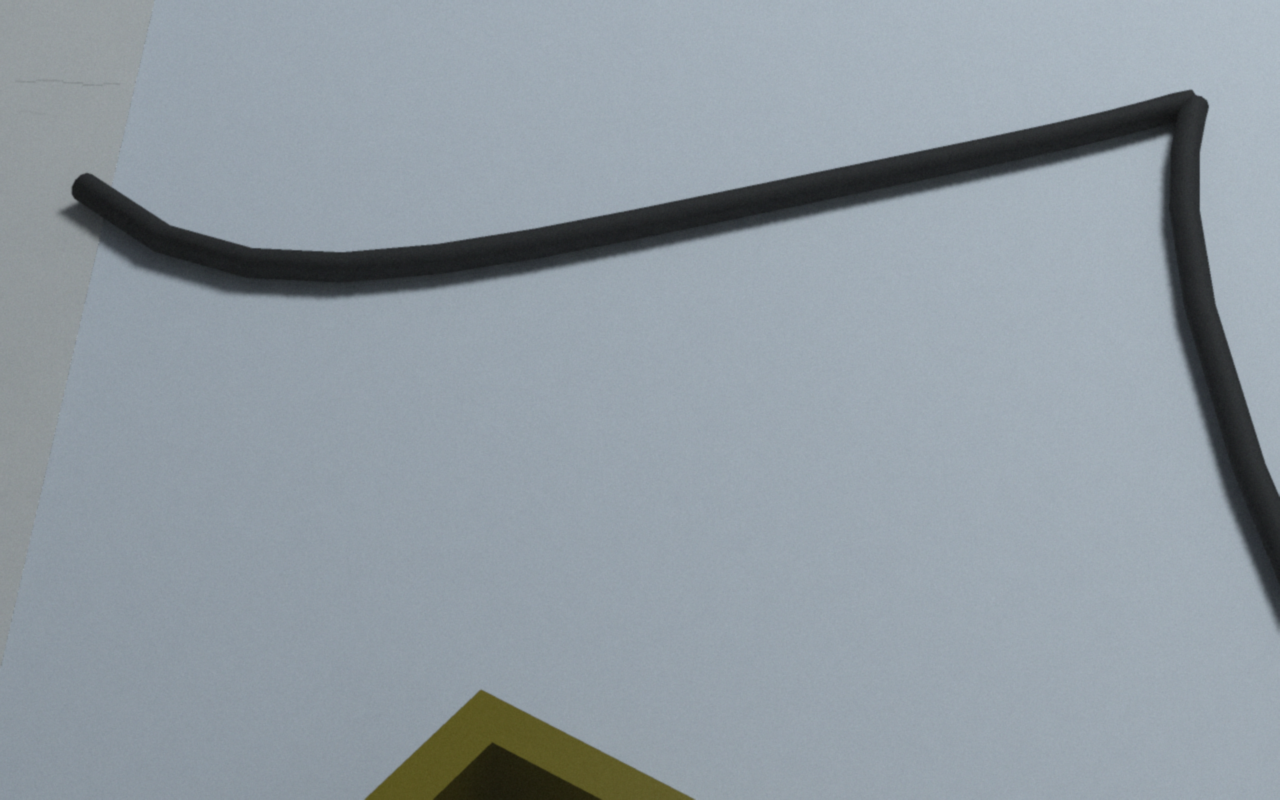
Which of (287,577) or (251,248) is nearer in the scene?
(287,577)

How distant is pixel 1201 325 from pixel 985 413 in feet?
0.130

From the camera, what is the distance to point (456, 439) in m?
0.449

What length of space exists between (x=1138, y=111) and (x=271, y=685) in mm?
197

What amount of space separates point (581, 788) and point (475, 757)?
1.4 centimetres

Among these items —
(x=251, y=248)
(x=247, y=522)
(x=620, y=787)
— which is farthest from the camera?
(x=251, y=248)

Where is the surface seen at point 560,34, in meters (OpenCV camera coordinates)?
(-0.014, -0.066, 0.540)

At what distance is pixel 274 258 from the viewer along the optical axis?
475 millimetres

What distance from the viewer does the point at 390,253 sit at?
0.476 m

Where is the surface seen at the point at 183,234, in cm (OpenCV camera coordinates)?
(-7.3, -2.7, 47.9)

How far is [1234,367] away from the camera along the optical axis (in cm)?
46.1

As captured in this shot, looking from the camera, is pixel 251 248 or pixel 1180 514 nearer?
pixel 1180 514

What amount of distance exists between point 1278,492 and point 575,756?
5.03 inches

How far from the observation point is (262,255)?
1.559 ft

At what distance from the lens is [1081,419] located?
0.457 meters

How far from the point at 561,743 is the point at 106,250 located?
0.480 ft

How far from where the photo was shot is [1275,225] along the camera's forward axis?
0.500m

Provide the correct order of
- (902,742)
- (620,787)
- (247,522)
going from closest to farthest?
(620,787) < (902,742) < (247,522)

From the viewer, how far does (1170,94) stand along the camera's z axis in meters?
0.521

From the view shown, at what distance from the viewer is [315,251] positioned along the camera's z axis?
476mm

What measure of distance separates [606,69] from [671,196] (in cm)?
4.1

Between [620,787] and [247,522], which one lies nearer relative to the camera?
[620,787]

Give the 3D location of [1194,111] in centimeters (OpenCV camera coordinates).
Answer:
(9.6, -5.0, 51.7)
